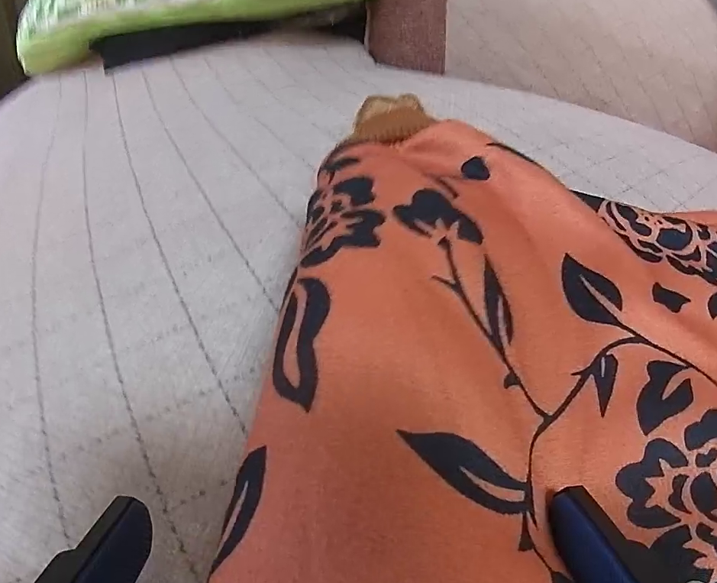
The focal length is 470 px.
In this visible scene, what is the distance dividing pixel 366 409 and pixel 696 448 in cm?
9.8

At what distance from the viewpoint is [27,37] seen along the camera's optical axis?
464 mm

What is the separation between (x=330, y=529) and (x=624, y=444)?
0.272ft

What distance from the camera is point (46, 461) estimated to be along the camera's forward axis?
0.130m

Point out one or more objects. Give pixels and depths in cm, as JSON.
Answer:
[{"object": "pink bolster", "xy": [538, 4], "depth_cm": 45.5}, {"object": "pale quilted bed cover", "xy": [4, 310], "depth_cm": 18.8}]

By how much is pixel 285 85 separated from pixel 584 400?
0.409 meters

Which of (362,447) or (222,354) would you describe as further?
(222,354)

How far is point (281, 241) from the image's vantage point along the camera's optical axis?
22.8 centimetres

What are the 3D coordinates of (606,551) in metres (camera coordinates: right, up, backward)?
(0.050, -0.049, -0.073)

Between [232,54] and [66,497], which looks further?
[232,54]

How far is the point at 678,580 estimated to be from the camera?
0.195 feet

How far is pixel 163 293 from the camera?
0.651ft

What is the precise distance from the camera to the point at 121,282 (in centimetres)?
20.4

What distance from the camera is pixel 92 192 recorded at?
0.275 m

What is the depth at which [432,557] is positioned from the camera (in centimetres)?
7.2

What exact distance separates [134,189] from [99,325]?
5.00 inches

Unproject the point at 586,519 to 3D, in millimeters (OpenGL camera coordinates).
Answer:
(50, -47, -84)

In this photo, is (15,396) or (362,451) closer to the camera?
(362,451)
